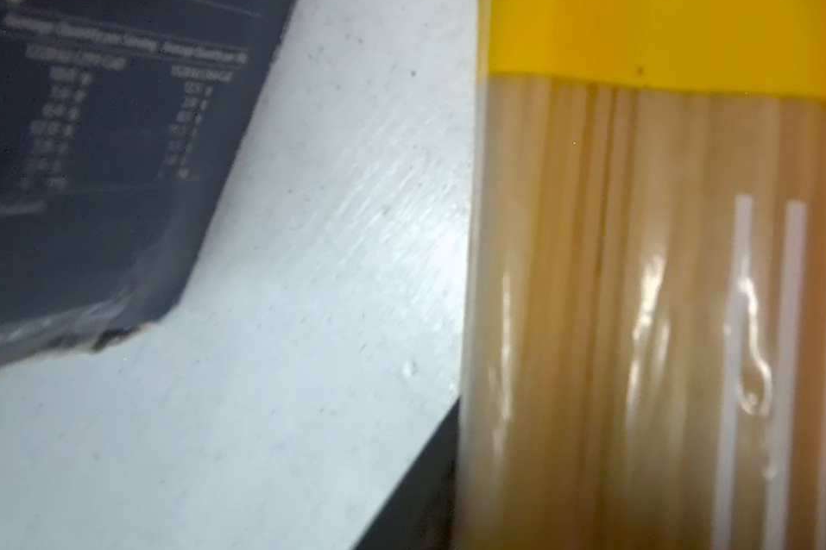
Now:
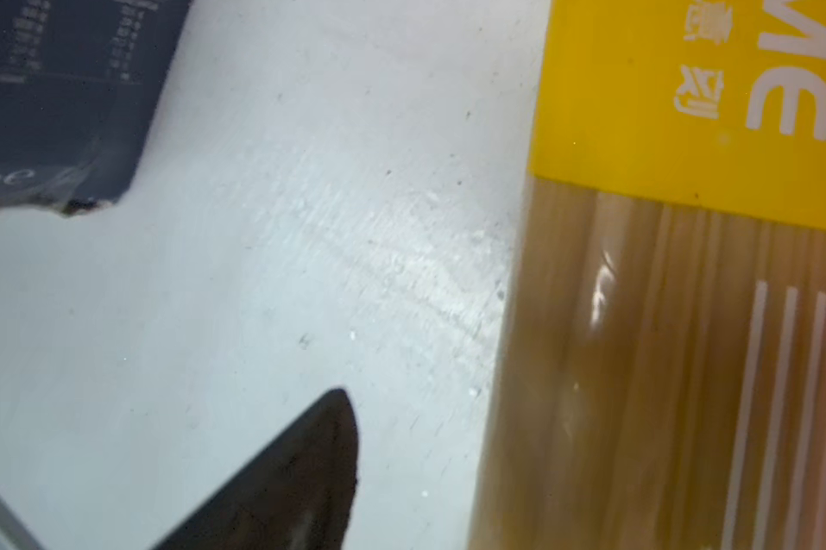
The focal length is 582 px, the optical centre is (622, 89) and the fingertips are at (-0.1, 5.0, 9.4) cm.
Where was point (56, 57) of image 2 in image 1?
[90, 166]
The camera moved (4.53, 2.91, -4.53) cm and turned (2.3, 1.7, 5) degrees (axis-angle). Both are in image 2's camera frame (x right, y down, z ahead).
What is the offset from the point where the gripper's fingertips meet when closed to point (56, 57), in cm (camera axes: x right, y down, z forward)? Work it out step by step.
Same point in image 1: (90, 166)
Lens distortion: small
Corrected for the turn = (90, 166) rotated by (-2.3, -1.7, -5) degrees = (63, 241)
Shift in y = 241 − 57 = 184 px
Pixels from centre = 241 − 89 = 152 px
Depth = (focal length × move down − pixels from centre × move ahead) ÷ shift = (582 × 2.91 − 152 × (-4.53)) ÷ 184 = (1693.62 − (-688.56)) ÷ 184 = 2382.18 ÷ 184 = 12.9 cm
Right of the camera = (x − centre x) × depth ÷ focal length = (56 − 622) × 12.9 ÷ 582 = -12.5 cm
Down from the camera = (y − centre y) × depth ÷ focal length = (57 − 89) × 12.9 ÷ 582 = -0.7 cm
Offset = (right, down, depth) − fingertips = (-12.5, -0.7, 12.9) − (-0.1, 5.0, 9.4) = (-12.4, -5.7, 3.5) cm
Would closing now pinch that exact spot? no
